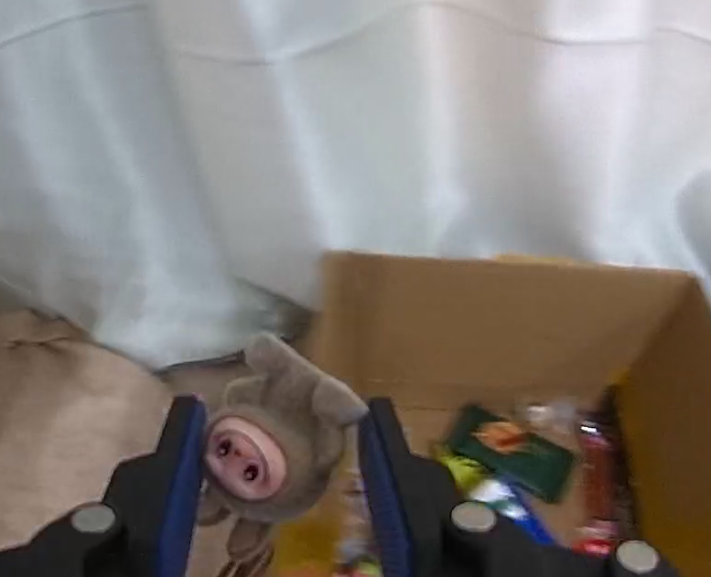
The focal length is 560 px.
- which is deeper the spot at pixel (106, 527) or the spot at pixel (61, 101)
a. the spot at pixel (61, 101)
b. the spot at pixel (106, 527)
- a
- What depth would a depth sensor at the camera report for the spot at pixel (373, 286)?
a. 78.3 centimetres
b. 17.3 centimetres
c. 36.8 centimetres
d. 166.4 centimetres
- c
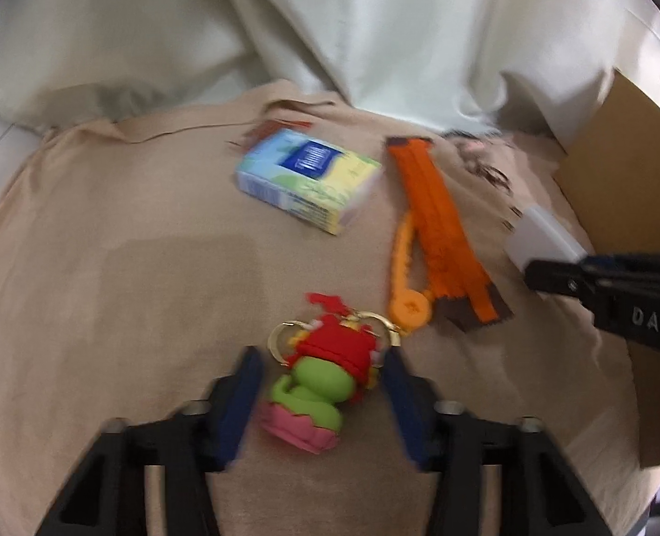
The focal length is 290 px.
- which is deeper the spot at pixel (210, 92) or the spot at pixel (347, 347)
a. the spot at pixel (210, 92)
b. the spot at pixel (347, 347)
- a
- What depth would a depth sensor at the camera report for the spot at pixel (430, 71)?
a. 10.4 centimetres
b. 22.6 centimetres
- b
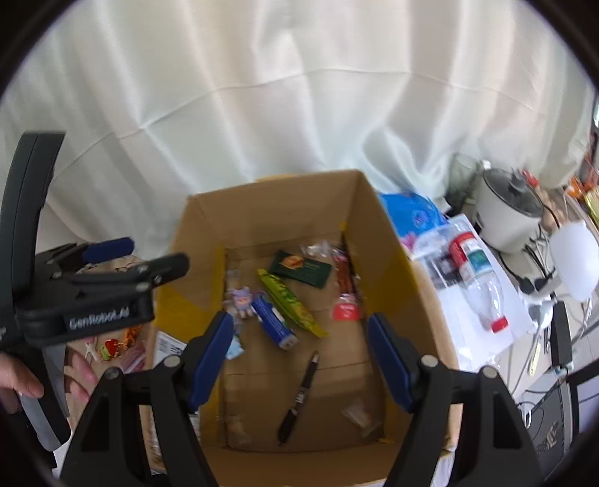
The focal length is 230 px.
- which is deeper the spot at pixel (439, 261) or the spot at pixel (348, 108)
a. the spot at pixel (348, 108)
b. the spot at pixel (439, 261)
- b
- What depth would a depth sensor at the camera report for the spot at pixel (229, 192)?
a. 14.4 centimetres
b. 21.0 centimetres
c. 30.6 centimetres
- c
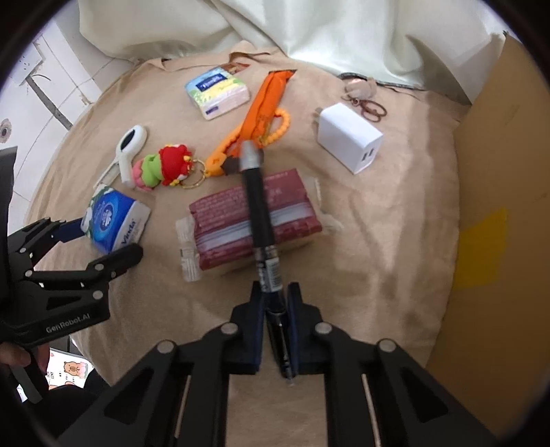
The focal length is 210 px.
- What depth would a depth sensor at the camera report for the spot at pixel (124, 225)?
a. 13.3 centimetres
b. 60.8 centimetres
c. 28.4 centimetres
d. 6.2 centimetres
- a
